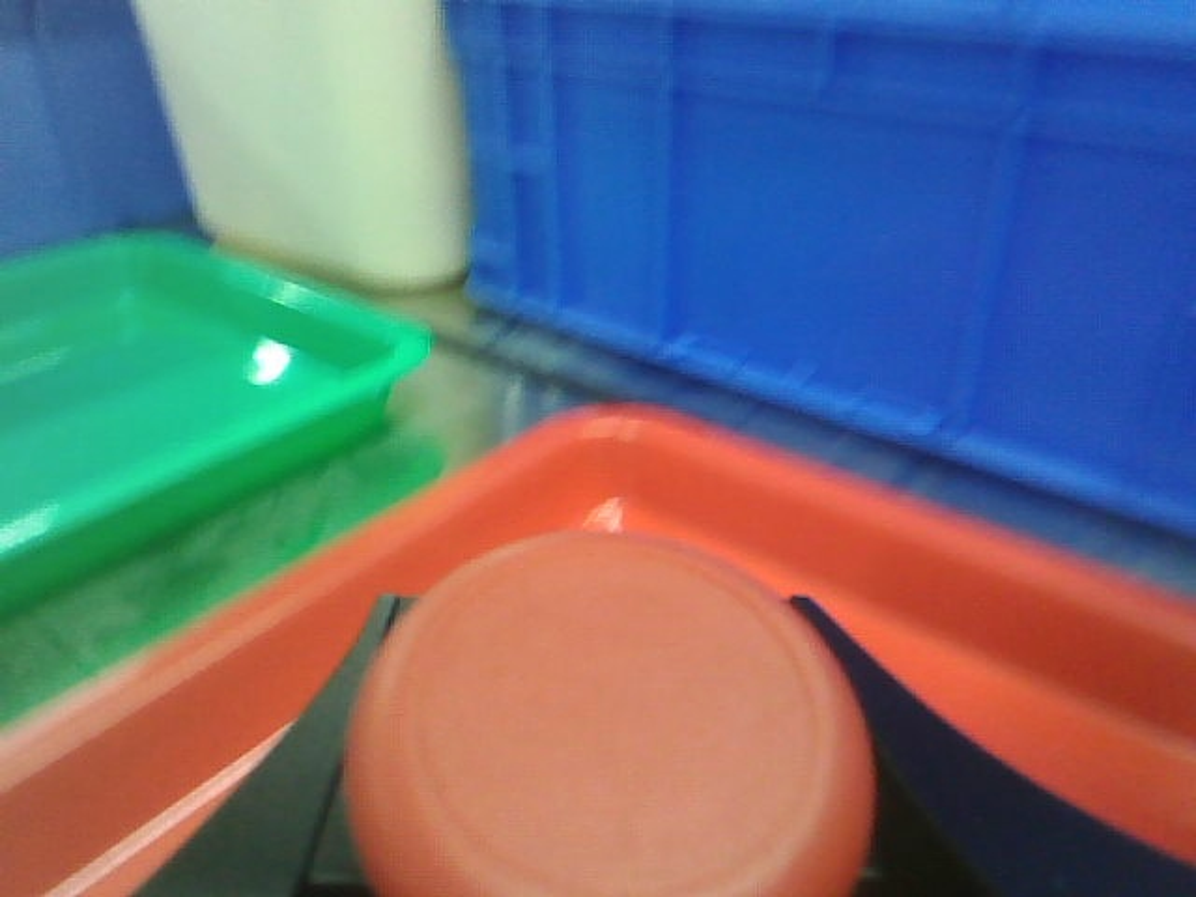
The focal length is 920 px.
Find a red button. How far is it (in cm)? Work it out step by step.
Location: (600, 714)
Edge pixels: (355, 714), (860, 714)
Span in pixels = 860 − 355 = 505 px
Real span ≈ 4.2 cm
Depth = focal length × real span ÷ span in pixels = 920 × 4.2 ÷ 505 = 7.7 cm
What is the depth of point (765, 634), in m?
0.09
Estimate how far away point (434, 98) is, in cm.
48.2
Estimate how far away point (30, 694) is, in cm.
26.1
